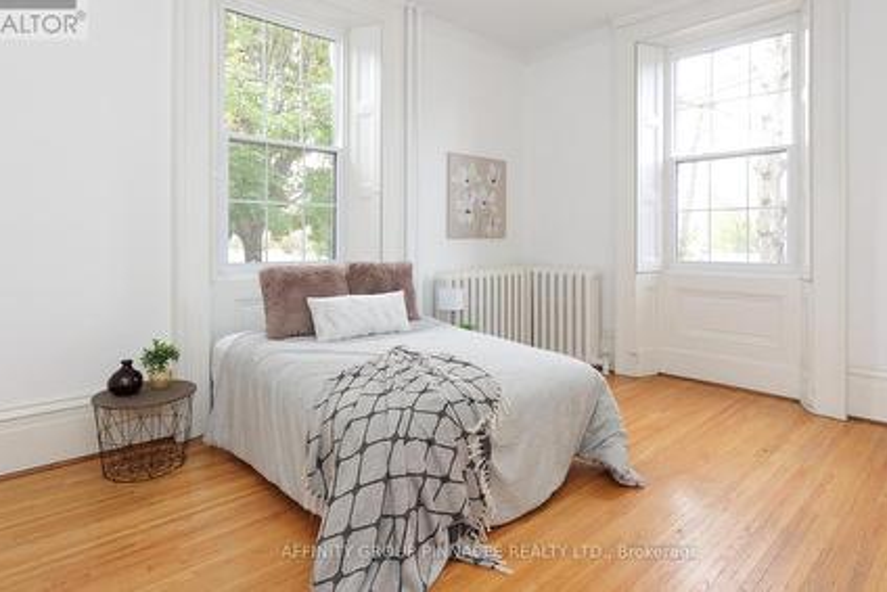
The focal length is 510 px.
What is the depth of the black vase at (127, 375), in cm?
244.1
